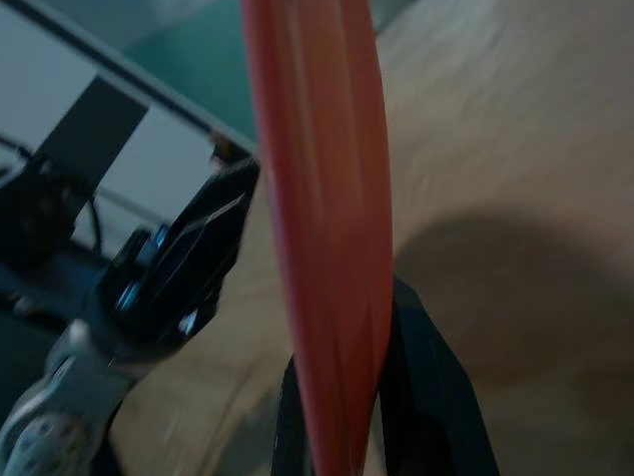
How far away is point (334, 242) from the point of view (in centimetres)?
7.0

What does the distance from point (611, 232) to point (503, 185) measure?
71 millimetres

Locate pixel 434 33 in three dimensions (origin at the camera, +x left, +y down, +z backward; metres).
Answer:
(-0.120, -0.209, -0.416)

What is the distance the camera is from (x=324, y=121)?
0.070 metres

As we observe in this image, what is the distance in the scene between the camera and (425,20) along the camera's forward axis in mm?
459

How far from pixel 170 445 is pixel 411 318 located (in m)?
0.410

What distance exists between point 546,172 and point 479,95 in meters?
0.111

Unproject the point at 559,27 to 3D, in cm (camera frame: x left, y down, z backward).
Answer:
(-15.0, -13.1, -25.3)

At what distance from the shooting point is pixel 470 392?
67 mm

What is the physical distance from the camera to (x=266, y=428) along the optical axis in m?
0.286

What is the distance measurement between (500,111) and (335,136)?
22.9 centimetres

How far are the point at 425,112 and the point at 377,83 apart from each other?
28.1 cm

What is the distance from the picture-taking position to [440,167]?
0.933 feet

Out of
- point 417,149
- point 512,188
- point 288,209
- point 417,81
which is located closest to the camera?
point 288,209

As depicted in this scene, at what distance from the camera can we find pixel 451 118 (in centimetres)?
30.5

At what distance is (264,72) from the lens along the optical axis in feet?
0.220

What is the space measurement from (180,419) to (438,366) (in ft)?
1.369

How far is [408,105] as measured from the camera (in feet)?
1.249

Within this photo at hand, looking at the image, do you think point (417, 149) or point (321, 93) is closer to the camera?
point (321, 93)

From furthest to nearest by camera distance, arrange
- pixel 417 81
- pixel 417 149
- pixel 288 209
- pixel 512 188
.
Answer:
1. pixel 417 81
2. pixel 417 149
3. pixel 512 188
4. pixel 288 209

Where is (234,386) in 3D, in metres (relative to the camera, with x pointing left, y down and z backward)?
(0.073, 0.132, -0.364)

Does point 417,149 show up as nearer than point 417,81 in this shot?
Yes

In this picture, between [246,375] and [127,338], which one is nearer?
[127,338]
